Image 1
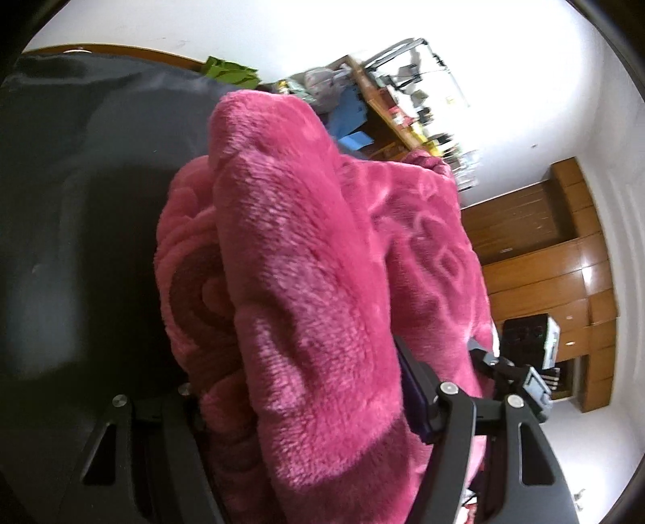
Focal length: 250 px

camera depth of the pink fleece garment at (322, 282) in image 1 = 0.068 m
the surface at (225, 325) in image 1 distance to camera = 0.080 m
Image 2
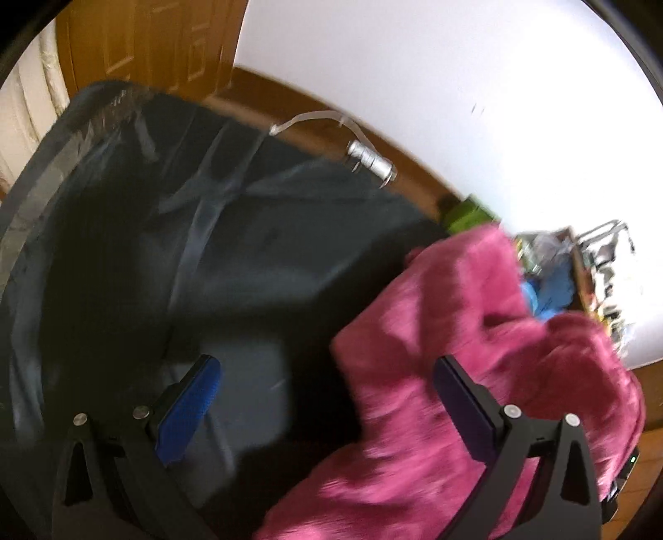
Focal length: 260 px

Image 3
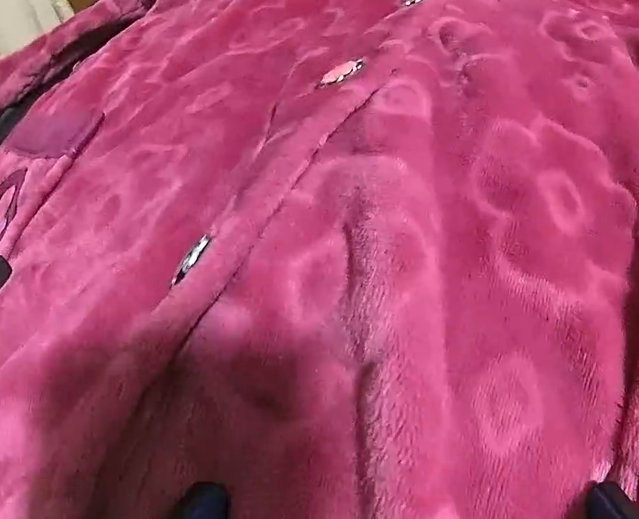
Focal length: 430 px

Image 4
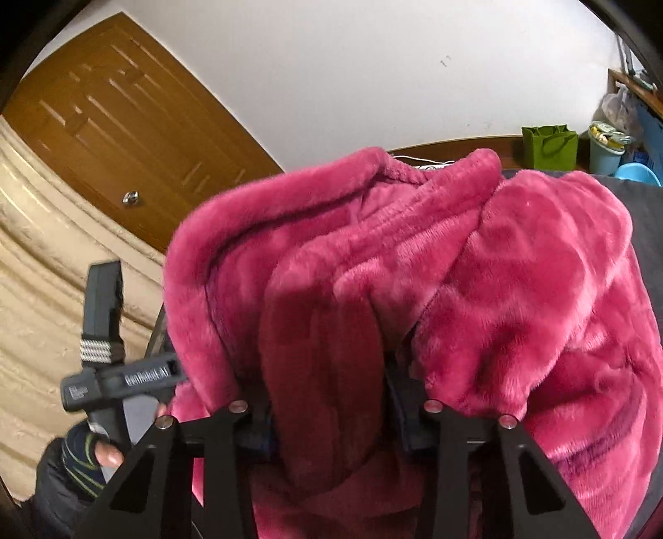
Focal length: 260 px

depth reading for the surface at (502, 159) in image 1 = 1.953 m
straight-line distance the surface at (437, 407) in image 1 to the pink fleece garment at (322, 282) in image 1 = 0.062 m
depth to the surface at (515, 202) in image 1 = 2.674 m
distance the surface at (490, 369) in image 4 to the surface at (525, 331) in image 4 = 0.022 m
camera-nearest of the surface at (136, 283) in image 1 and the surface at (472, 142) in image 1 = The surface at (136, 283) in image 1
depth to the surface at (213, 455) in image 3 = 0.106 m
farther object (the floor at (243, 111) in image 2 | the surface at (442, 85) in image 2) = The floor at (243, 111) in image 2
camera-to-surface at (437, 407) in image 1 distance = 0.073 m
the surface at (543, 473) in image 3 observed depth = 0.087 m
